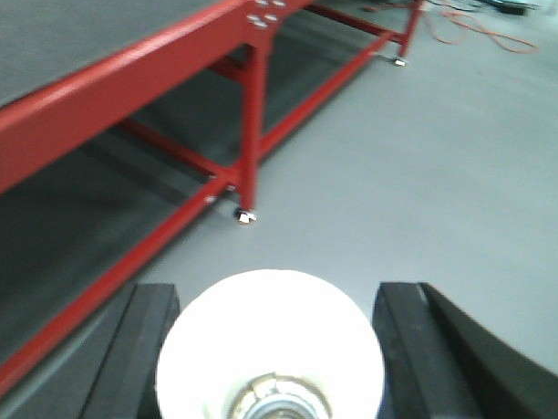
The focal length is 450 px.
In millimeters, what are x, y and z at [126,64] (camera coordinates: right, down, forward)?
(-251, -239, 747)

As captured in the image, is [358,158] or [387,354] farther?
[358,158]

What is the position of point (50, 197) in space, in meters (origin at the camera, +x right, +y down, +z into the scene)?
(-0.759, -0.040, 1.528)

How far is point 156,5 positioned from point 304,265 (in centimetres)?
91.0

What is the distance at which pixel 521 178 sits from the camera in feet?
6.139

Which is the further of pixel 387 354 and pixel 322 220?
pixel 322 220

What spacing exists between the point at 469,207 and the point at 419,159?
11.46 inches

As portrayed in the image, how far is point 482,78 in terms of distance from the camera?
2.402 meters

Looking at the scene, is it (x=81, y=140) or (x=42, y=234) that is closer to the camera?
(x=81, y=140)

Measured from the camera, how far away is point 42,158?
69.2 cm

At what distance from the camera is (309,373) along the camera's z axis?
128 millimetres

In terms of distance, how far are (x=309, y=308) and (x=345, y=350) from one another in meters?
0.018

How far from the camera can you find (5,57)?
646 millimetres

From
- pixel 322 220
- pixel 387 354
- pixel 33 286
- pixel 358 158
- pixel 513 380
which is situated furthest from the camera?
pixel 358 158

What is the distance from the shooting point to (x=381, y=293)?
0.412 ft

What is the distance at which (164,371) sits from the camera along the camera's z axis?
106 mm

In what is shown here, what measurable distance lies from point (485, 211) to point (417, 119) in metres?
0.574

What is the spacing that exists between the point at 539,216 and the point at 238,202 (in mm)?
1117

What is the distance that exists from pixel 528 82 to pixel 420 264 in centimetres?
152.7

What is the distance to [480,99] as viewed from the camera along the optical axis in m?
2.254

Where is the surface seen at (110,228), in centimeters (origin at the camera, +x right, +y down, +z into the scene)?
(-53.7, 6.1, 146.9)

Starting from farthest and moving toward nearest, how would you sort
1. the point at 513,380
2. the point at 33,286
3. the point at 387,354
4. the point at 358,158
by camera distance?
the point at 358,158
the point at 33,286
the point at 387,354
the point at 513,380

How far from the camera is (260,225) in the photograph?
5.124 feet
